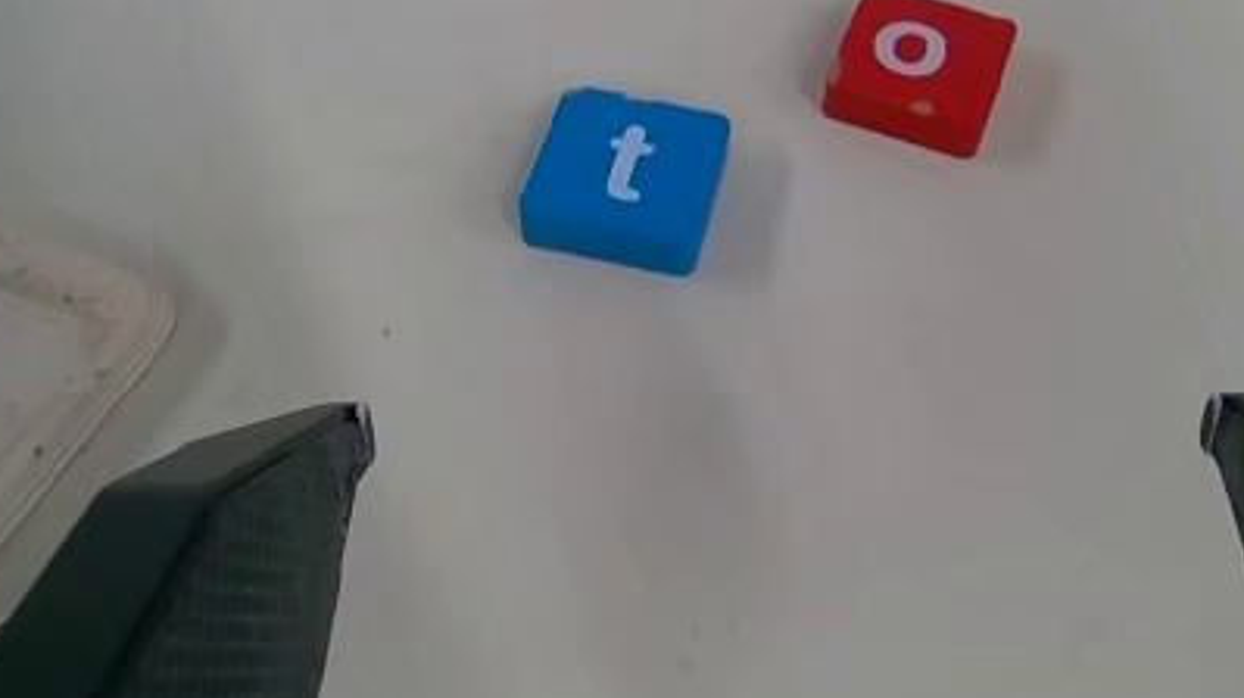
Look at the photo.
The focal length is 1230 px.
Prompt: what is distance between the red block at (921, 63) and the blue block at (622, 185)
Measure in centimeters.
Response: Close to 6 cm.

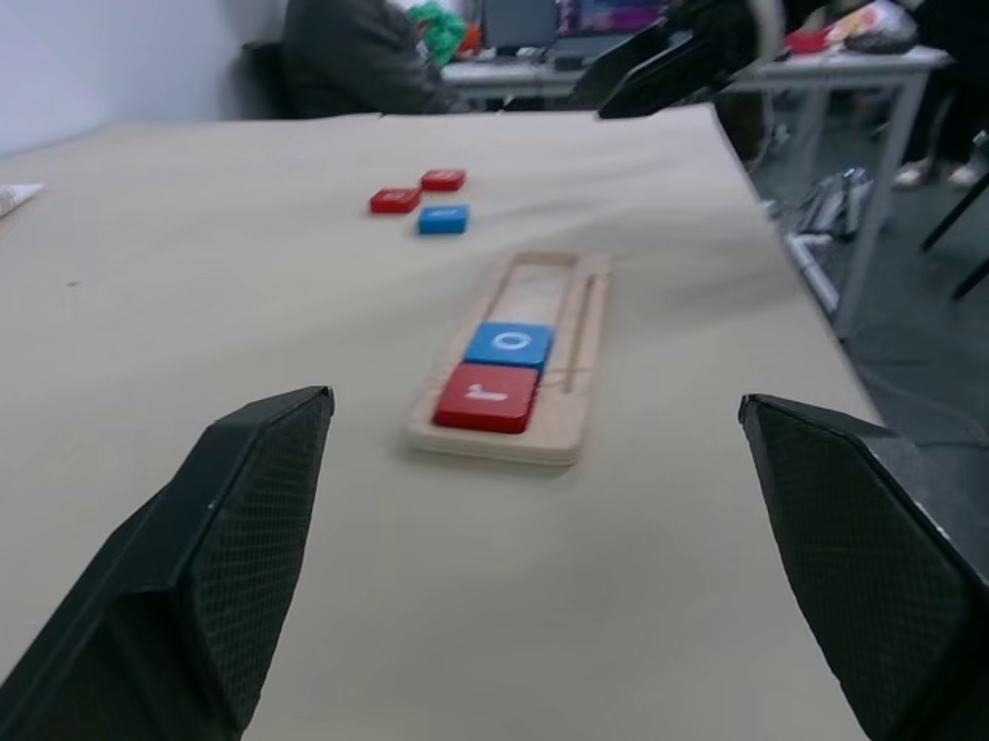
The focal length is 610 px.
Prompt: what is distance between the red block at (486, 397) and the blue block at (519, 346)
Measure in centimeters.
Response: Close to 3 cm.

